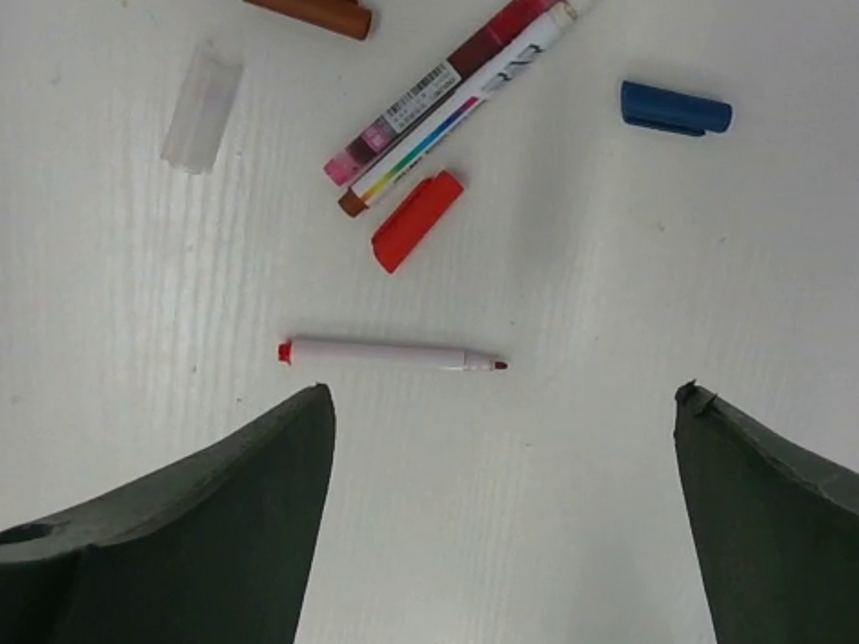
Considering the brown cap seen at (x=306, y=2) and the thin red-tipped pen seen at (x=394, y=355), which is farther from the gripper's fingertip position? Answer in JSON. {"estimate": "brown cap"}
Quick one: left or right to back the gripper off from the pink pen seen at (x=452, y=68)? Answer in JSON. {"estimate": "right"}
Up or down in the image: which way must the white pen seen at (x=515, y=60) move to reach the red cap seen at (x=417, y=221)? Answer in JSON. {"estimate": "down"}
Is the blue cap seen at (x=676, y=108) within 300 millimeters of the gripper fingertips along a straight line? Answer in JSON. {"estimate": true}
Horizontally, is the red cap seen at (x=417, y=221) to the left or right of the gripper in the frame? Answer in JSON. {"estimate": "left"}
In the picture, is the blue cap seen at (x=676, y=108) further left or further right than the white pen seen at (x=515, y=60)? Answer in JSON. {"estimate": "right"}
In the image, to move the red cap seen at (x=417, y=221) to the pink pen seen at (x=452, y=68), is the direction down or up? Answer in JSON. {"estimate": "up"}
